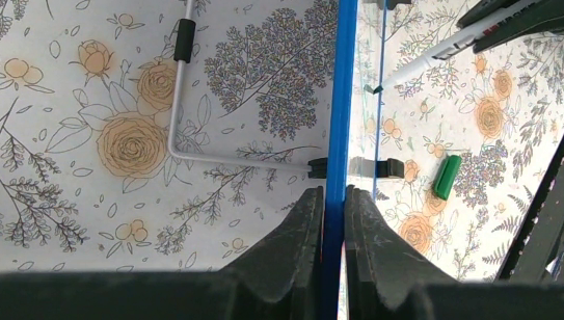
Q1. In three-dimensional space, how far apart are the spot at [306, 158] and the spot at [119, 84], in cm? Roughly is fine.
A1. Best guess: 13 cm.

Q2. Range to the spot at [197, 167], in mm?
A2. The camera is 301 mm from the spot at [197, 167].

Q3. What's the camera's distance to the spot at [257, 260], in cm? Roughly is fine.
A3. Around 9 cm.

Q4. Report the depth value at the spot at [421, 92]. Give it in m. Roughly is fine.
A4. Around 0.38 m.

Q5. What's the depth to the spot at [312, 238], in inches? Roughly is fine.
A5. It's 4 in away.

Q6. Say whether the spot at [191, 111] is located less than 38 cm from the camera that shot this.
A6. Yes

